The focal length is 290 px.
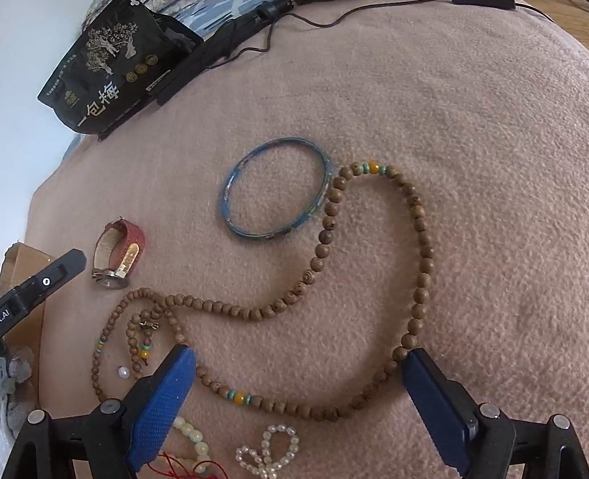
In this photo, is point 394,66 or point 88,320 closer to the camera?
point 394,66

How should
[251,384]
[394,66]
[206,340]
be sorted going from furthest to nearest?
[394,66] → [206,340] → [251,384]

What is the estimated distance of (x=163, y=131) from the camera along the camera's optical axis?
27.3cm

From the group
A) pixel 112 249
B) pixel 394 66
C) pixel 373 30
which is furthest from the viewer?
pixel 112 249

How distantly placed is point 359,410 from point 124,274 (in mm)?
191

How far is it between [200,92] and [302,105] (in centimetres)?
14.9

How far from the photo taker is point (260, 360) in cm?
13.1

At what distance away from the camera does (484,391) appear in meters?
0.09

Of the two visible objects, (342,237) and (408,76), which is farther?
(408,76)

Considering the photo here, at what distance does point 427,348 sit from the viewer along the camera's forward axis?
0.10 m

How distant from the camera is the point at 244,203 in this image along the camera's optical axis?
0.570 ft

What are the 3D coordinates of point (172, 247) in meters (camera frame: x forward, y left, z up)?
(0.190, 0.085, -0.004)

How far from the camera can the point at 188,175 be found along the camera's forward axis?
0.21 meters

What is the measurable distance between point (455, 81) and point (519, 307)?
140 millimetres

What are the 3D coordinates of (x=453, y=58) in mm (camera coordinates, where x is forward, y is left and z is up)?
(154, -110, 131)

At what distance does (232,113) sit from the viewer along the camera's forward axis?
22.5cm

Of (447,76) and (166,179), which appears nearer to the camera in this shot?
(447,76)

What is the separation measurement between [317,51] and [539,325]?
0.25 m

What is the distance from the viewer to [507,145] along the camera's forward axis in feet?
0.38

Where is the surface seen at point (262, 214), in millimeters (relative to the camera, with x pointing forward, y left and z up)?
(164, 18, 15)

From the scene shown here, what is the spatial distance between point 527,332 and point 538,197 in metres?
0.06

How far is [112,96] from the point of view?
311 millimetres

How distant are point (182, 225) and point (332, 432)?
159 millimetres
